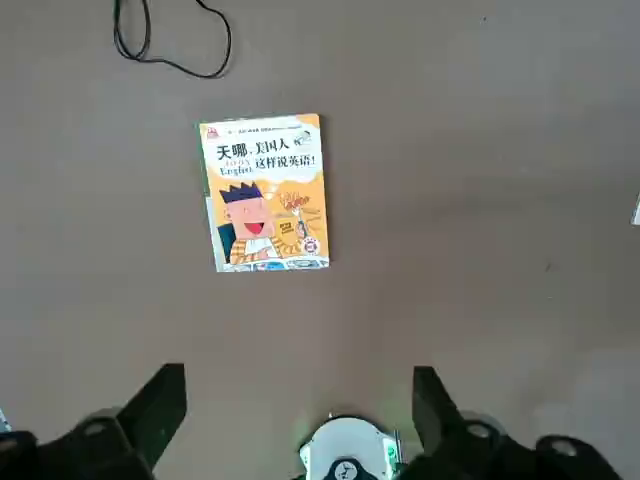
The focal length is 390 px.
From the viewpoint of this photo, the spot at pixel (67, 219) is 62.8 cm away.
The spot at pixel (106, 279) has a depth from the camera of 66.0 cm.
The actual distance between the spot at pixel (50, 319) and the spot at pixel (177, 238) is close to 29.1 cm.
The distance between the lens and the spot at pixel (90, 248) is 64.3 cm.
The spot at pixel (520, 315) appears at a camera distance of 67.1 cm.
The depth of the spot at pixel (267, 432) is 75.6 cm.
